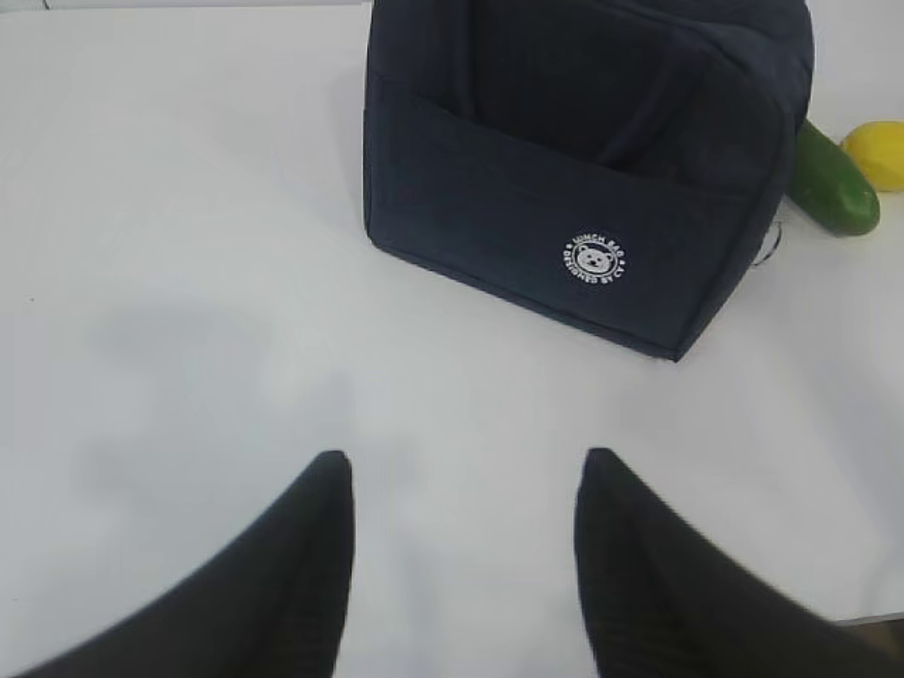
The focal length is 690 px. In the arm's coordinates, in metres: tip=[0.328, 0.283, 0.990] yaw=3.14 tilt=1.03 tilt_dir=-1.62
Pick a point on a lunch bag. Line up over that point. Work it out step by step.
Lunch bag: pixel (593, 157)
Going straight down, the gripper lands: below the image
Offset right in the image: about 0.075 m
Offset up in the image: about 0.222 m
Image right, in the arm's axes = (cos(yaw), sin(yaw)) = (cos(3.14), sin(3.14)) = (-1.000, 0.002)
Image up, in the arm's axes = (-sin(yaw), cos(yaw)) = (-0.002, -1.000)
Move = offset right * image right + offset up * image up = 0.075 * (-1.000, 0.002) + 0.222 * (-0.002, -1.000) = (-0.075, -0.222) m
New position = tip + move = (0.328, 0.283) + (-0.075, -0.222) = (0.253, 0.061) m
Distance to move = sqrt((-0.075)^2 + (-0.222)^2) = 0.234 m
Already lined up (within 0.02 m)? 0.234 >= 0.02, so no
